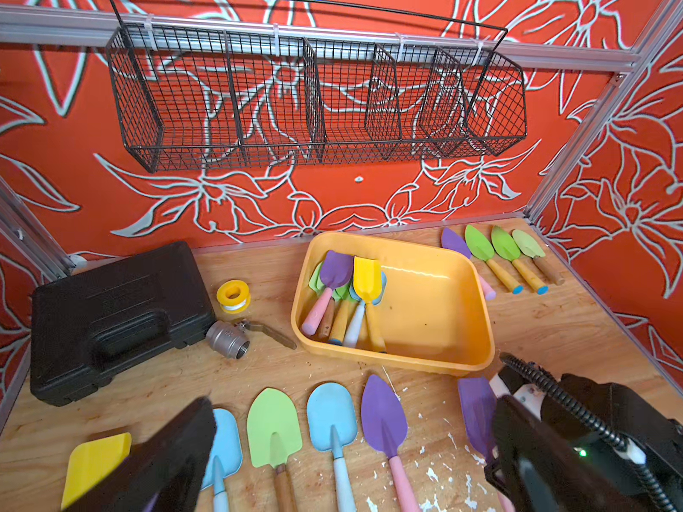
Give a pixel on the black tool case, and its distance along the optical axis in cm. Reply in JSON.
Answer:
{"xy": [114, 319], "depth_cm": 46.3}

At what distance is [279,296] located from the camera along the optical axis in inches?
23.48

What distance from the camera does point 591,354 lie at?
571 mm

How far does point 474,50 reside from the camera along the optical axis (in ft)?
1.584

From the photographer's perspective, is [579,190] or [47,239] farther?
[579,190]

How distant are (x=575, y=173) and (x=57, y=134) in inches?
43.91

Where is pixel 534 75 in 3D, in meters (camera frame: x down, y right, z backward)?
(-0.356, 0.407, -0.579)

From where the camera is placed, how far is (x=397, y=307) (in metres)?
0.601

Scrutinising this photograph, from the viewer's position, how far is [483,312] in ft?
1.777

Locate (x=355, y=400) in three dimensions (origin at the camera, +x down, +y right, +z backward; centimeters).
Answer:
(22.4, 2.5, -48.1)

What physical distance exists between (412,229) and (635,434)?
61.5cm

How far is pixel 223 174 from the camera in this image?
1.858 ft

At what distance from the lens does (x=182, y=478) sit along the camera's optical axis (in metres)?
0.085

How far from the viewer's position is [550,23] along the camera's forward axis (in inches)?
19.89

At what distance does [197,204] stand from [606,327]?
914mm

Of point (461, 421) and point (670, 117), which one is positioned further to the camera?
point (670, 117)

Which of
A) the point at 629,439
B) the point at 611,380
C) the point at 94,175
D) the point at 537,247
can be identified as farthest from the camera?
the point at 537,247

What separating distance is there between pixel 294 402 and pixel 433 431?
0.226 meters
